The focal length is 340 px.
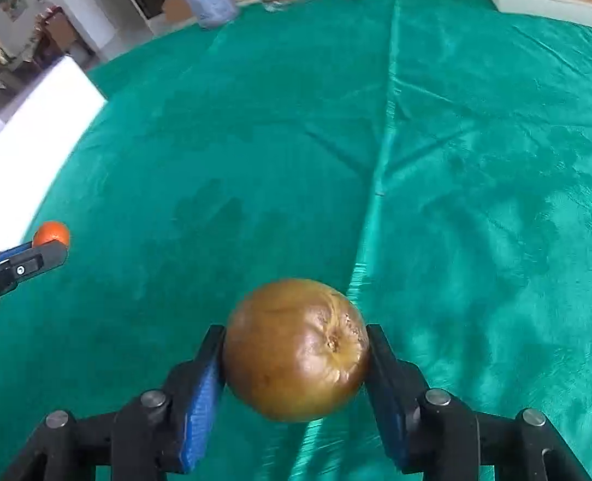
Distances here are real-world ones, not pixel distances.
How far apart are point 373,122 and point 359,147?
0.02 meters

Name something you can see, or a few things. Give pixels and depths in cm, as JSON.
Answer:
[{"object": "brownish-green fruit", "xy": [296, 350], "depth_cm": 7.7}]

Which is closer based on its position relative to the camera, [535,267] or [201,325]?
[535,267]

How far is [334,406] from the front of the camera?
0.08 meters

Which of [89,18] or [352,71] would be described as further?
[89,18]

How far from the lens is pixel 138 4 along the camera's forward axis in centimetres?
248.9

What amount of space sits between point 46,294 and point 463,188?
304mm

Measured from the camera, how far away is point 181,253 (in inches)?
7.32

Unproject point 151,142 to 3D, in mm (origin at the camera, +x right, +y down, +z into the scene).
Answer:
(-127, -87, 269)

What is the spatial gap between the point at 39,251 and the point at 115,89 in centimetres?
34.3

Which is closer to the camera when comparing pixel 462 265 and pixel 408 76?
pixel 462 265

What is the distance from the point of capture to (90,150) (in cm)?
31.9

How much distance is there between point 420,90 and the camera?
0.638 ft

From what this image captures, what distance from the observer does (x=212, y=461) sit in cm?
12.0

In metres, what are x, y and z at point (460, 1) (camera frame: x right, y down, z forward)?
(0.170, -0.248, 0.253)

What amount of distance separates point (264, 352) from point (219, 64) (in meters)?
0.32

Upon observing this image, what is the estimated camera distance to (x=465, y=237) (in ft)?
0.45

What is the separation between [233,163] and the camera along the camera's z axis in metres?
0.21
